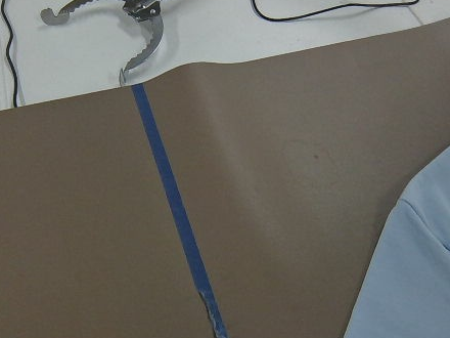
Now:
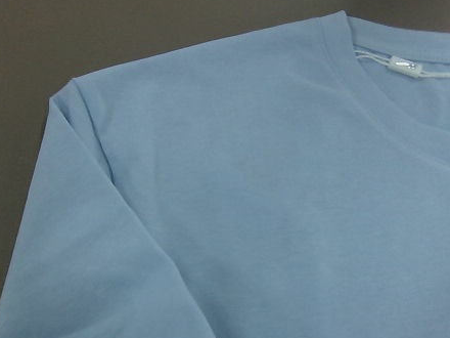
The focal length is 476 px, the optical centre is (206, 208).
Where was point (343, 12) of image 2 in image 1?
out of view
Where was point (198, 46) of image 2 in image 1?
out of view
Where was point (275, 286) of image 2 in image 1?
out of view
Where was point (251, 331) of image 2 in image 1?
out of view
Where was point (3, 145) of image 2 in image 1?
[363, 240]
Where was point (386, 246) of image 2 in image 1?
out of view
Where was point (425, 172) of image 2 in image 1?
out of view
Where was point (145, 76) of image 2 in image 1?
[443, 171]
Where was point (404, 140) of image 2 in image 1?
out of view
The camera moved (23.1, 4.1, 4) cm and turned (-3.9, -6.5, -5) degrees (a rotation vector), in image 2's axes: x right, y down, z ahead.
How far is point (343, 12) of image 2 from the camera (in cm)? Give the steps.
In image 1: out of view, so can't triangulate
Estimated depth ≈ 28.7 cm
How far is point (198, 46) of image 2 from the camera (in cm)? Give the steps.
In image 1: out of view, so can't triangulate
Estimated depth ≈ 27.2 cm
